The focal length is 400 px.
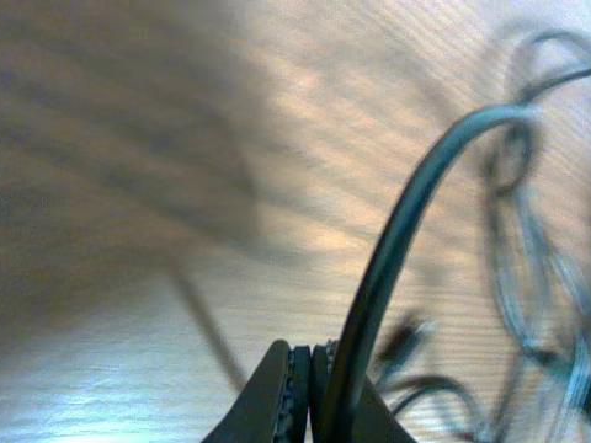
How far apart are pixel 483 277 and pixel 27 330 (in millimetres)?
203

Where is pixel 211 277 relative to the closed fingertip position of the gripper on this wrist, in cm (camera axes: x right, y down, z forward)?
(-2.9, -1.6, 3.4)

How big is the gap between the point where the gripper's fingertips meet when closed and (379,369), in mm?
89

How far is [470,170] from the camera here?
204 mm

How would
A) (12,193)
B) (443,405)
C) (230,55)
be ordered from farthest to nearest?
(443,405)
(230,55)
(12,193)

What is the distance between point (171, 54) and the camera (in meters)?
0.121

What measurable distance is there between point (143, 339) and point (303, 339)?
58 millimetres

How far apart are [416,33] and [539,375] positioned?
227 millimetres

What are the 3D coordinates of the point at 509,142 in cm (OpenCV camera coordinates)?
(12.2, -4.5, 22.3)

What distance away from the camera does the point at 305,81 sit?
0.147 metres

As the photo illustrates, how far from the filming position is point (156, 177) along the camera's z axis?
11.9cm

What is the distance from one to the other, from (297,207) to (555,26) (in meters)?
0.233

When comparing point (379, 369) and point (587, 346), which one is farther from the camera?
point (587, 346)

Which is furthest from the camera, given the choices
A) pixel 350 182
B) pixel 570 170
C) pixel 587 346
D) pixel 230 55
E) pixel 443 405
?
pixel 587 346

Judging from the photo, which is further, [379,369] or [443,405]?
[443,405]

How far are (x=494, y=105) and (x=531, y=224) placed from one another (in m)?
0.079

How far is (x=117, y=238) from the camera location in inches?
4.48

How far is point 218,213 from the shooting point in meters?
0.130

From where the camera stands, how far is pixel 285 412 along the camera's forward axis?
0.232 ft

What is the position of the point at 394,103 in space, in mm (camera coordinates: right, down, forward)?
(43, -51, 172)

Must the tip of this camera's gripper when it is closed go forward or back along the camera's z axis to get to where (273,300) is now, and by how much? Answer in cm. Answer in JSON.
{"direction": "forward", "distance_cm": 4.7}

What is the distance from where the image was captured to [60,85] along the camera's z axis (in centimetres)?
10.5

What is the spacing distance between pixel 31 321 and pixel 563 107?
1.018 ft

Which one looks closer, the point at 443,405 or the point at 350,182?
the point at 350,182

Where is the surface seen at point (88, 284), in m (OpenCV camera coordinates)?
(-0.056, 0.017, 0.110)

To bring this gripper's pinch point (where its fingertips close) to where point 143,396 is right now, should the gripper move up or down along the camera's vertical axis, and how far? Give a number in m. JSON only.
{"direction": "down", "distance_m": 0.018}

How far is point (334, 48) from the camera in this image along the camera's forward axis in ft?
0.504
